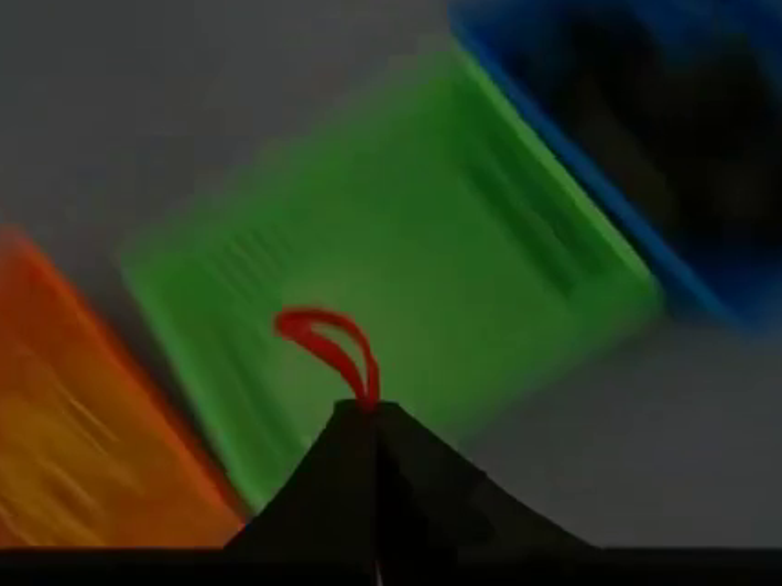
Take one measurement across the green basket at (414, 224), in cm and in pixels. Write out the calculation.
Real size ≈ 15.1 cm
Edge pixels: (195, 403), (565, 172)
Apparent size = sqrt((565 - 195)^2 + (403 - 172)^2) = 436 px
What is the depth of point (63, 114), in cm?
31.8
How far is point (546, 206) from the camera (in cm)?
21.5
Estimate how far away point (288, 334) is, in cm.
26.5
